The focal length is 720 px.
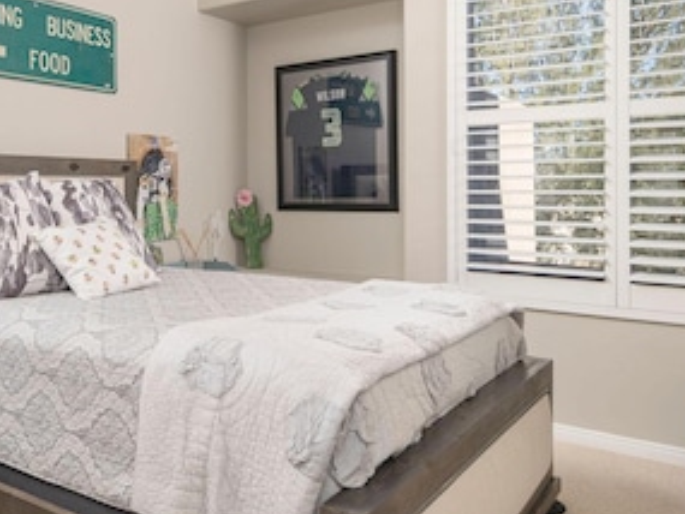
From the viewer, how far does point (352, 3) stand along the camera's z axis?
464cm

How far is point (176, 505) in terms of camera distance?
161 centimetres

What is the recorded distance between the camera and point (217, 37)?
4.78m

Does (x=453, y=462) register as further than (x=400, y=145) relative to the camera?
No

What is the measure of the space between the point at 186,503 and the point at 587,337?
2514 millimetres

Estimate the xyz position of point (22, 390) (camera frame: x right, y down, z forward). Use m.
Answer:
(-0.94, 0.40, 1.97)

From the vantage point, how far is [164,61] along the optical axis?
4.30 metres

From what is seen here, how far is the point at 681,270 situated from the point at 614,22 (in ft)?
3.66

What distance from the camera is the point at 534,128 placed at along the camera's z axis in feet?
12.2

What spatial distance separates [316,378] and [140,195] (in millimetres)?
2823

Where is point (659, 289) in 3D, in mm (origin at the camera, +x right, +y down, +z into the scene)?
(1307, 140, 3503)

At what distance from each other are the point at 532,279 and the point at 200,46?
98.3 inches

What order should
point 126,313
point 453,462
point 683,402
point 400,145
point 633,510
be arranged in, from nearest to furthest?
point 453,462 → point 126,313 → point 633,510 → point 683,402 → point 400,145

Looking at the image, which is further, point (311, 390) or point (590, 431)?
point (590, 431)

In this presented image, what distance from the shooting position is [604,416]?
3.64m

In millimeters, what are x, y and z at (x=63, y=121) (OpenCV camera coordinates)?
(-1470, -722, 3562)

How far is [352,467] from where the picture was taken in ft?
4.96

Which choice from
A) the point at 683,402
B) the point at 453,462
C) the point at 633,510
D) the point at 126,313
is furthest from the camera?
the point at 683,402

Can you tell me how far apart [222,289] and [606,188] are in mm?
1809

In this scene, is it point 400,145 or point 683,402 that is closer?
point 683,402

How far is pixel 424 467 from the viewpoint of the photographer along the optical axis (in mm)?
1689

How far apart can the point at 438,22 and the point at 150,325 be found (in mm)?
2538

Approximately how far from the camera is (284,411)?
1.52 metres
